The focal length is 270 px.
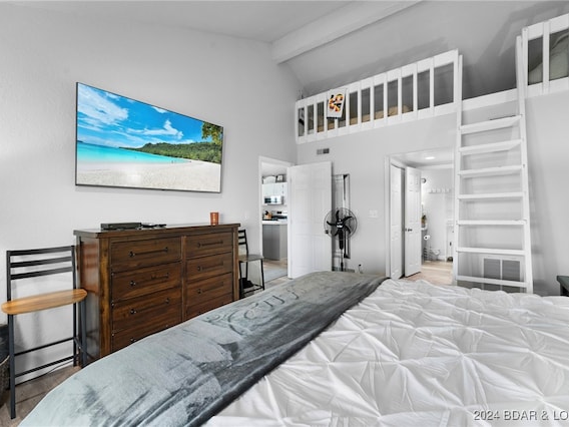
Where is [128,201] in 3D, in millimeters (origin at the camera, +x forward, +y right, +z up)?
(2475, -1397, 104)

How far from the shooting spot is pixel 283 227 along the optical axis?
600cm

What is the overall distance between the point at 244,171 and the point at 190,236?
4.82 ft

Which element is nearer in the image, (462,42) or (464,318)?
(464,318)

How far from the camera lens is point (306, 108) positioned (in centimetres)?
445

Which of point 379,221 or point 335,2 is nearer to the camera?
point 335,2

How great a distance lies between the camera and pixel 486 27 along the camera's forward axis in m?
3.09

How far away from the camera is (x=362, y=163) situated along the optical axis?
3984 millimetres

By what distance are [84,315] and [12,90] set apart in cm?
160

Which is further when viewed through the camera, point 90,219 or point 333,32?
point 333,32

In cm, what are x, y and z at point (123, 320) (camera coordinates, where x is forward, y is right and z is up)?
(198, -115, -77)

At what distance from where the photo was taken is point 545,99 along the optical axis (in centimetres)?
265

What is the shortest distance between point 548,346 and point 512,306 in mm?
458

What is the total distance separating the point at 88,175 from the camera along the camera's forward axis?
220 cm

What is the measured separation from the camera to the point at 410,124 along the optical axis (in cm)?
355

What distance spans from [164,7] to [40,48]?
3.55 feet

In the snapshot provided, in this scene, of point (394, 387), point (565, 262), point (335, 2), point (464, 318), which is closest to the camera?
point (394, 387)

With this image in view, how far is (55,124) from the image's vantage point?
2.06 meters

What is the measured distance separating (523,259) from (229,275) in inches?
120

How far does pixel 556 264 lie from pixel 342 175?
8.76 ft

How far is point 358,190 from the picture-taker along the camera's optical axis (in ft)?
13.3

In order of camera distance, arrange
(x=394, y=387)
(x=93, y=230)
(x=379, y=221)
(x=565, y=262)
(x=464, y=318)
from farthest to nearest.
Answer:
(x=379, y=221) → (x=565, y=262) → (x=93, y=230) → (x=464, y=318) → (x=394, y=387)

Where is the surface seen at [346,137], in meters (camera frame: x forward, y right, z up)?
(4.11, 0.96, 1.17)
